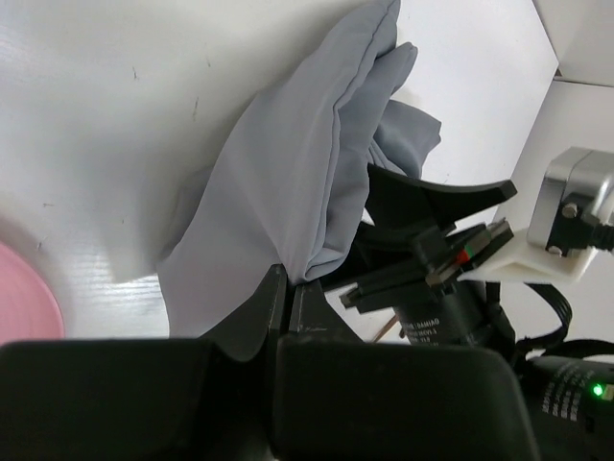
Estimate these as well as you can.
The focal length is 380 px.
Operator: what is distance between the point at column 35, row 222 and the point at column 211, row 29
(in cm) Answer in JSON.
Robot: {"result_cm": 16.8}
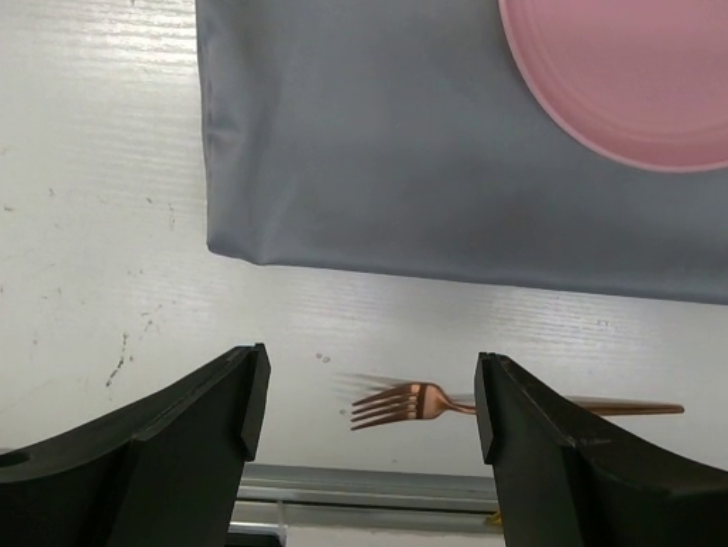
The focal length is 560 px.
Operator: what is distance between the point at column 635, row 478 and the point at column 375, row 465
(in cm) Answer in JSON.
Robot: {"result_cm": 31.9}
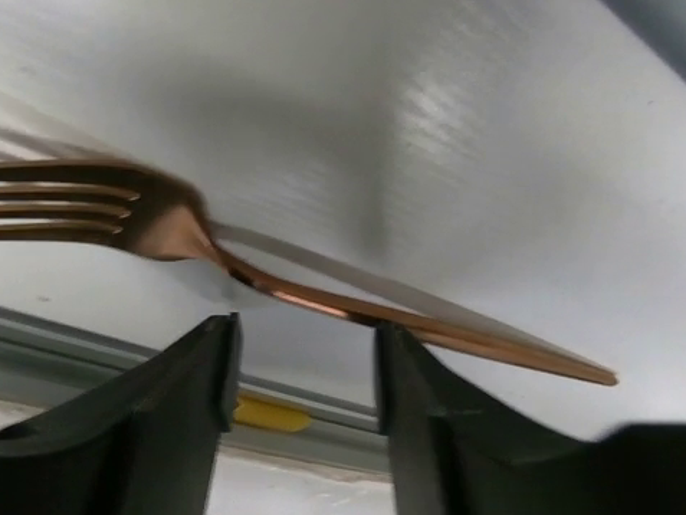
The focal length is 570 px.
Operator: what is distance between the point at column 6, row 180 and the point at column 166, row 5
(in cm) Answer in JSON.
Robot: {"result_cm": 5.2}
